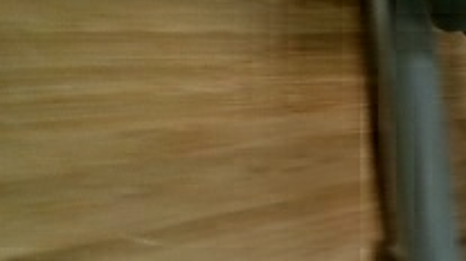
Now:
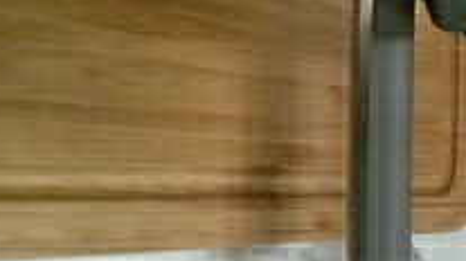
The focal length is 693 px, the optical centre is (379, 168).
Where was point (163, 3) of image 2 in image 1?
[305, 73]
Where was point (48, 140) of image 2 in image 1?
[234, 255]
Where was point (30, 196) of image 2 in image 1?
out of view
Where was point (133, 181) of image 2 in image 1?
out of view
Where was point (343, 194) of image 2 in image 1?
out of view
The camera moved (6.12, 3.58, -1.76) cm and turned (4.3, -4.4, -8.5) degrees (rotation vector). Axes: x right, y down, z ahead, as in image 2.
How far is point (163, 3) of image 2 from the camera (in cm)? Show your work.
In image 1: (305, 73)
Lens distortion: small
With the camera's turn undone = (305, 73) rotated by (-4.3, 4.4, 8.5) degrees = (370, 120)
Parallax in x = 370 - 163 = 207 px
Pixels from centre = 370 - 379 = -9 px
Depth = (focal length × move right - pixels from centre × move ahead) / parallax = (693 × 6.12 - (-9) × (-1.76)) / 207 = (4241.16 - 15.84) / 207 = 4225.32 / 207 = 20.4 cm
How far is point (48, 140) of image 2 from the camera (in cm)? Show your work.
In image 1: (234, 255)
Lens distortion: small
With the camera's turn undone = (234, 255) rotated by (-4.3, 4.4, 8.5) degrees = (272, 288)
Parallax in x = 272 - 48 = 224 px
Pixels from centre = 272 - 379 = -107 px
Depth = (focal length × move right - pixels from centre × move ahead) / parallax = (693 × 6.12 - (-107) × (-1.76)) / 224 = (4241.16 - 188.32) / 224 = 4052.84 / 224 = 18.1 cm
